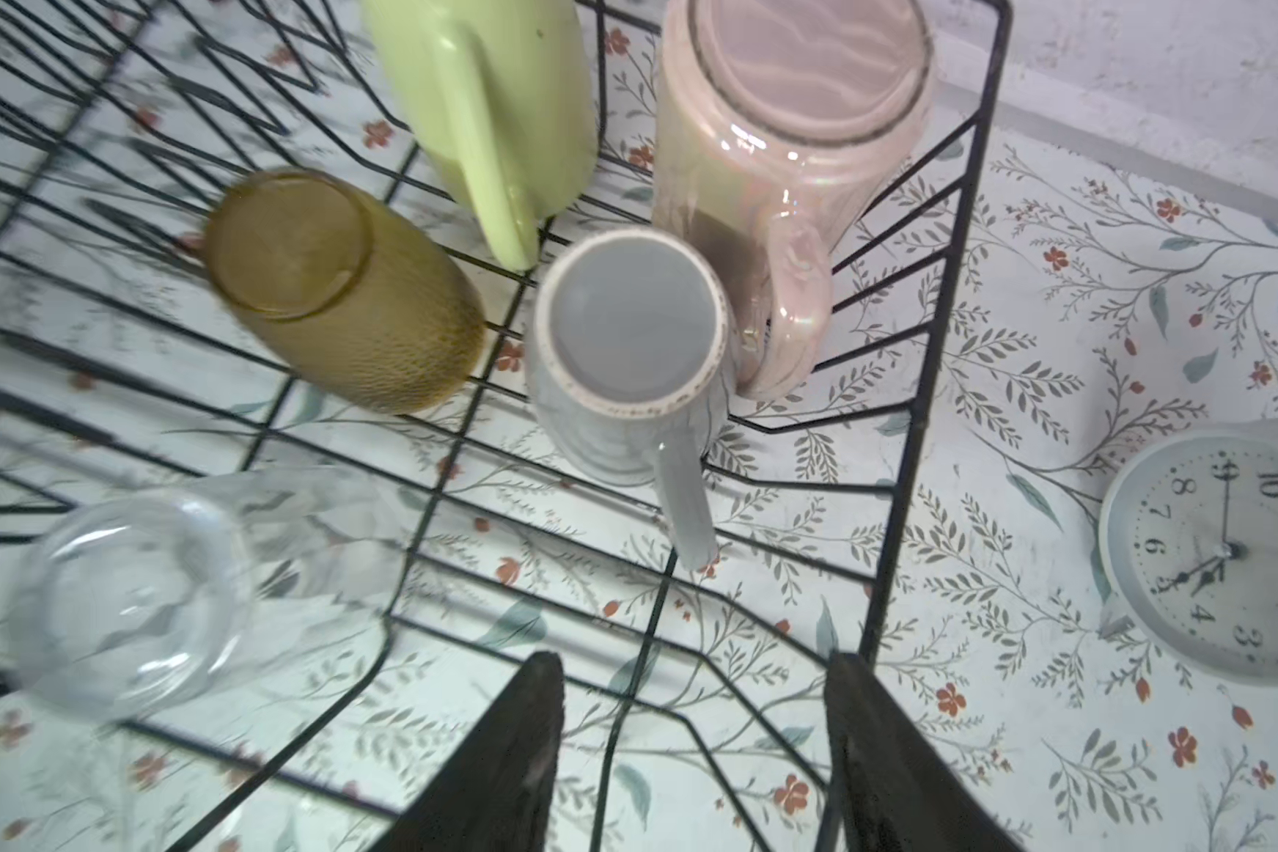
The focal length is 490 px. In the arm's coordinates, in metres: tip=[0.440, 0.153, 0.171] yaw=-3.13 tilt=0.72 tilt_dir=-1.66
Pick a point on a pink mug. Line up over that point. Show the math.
Pink mug: pixel (795, 56)
Spot straight below the gripper: (665, 593)
Error right in the picture ≈ 0.031 m
Error up in the picture ≈ 0.148 m
Picture right, in the arm's axes = (cos(yaw), sin(yaw)) = (cos(-3.13), sin(-3.13)) = (-1.000, -0.012)
Picture up, in the arm's axes = (-sin(yaw), cos(yaw)) = (0.012, -1.000)
Move = error right · picture right + error up · picture up = 0.031 · (-1.000, -0.012) + 0.148 · (0.012, -1.000) = (-0.029, -0.148) m
New position = tip + move = (0.440, 0.153) + (-0.029, -0.148) = (0.411, 0.005) m
Length of the move = √((-0.029)² + (-0.148)²) = 0.151 m
Lined up before moving (within 0.02 m)? 0.151 ≥ 0.02, so no
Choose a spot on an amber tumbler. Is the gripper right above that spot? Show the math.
Amber tumbler: pixel (326, 273)
Spot straight below the gripper: (665, 593)
Error right in the picture ≈ -0.109 m
Error up in the picture ≈ 0.099 m
Picture right, in the arm's axes = (cos(yaw), sin(yaw)) = (cos(-3.13), sin(-3.13)) = (-1.000, -0.012)
Picture up, in the arm's axes = (-sin(yaw), cos(yaw)) = (0.012, -1.000)
Move = error right · picture right + error up · picture up = -0.109 · (-1.000, -0.012) + 0.099 · (0.012, -1.000) = (0.110, -0.098) m
New position = tip + move = (0.440, 0.153) + (0.110, -0.098) = (0.550, 0.055) m
Length of the move = √(0.110² + (-0.098)²) = 0.147 m
Lined up (within 0.02 m)? 0.147 ≥ 0.02, so no
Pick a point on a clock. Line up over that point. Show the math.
Clock: pixel (1250, 535)
Spot straight below the gripper: (665, 593)
Error right in the picture ≈ 0.244 m
Error up in the picture ≈ 0.022 m
Picture right, in the arm's axes = (cos(yaw), sin(yaw)) = (cos(-3.13), sin(-3.13)) = (-1.000, -0.012)
Picture up, in the arm's axes = (-sin(yaw), cos(yaw)) = (0.012, -1.000)
Move = error right · picture right + error up · picture up = 0.244 · (-1.000, -0.012) + 0.022 · (0.012, -1.000) = (-0.244, -0.025) m
New position = tip + move = (0.440, 0.153) + (-0.244, -0.025) = (0.196, 0.128) m
Length of the move = √((-0.244)² + (-0.025)²) = 0.245 m
Lined up before moving (within 0.02 m)? 0.245 ≥ 0.02, so no
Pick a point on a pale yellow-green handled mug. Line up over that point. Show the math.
Pale yellow-green handled mug: pixel (477, 37)
Spot straight below the gripper: (665, 593)
Error right in the picture ≈ -0.066 m
Error up in the picture ≈ 0.172 m
Picture right, in the arm's axes = (cos(yaw), sin(yaw)) = (cos(-3.13), sin(-3.13)) = (-1.000, -0.012)
Picture up, in the arm's axes = (-sin(yaw), cos(yaw)) = (0.012, -1.000)
Move = error right · picture right + error up · picture up = -0.066 · (-1.000, -0.012) + 0.172 · (0.012, -1.000) = (0.068, -0.171) m
New position = tip + move = (0.440, 0.153) + (0.068, -0.171) = (0.508, -0.018) m
Length of the move = √(0.068² + (-0.171)²) = 0.184 m
Lined up before moving (within 0.02 m)? 0.184 ≥ 0.02, so no
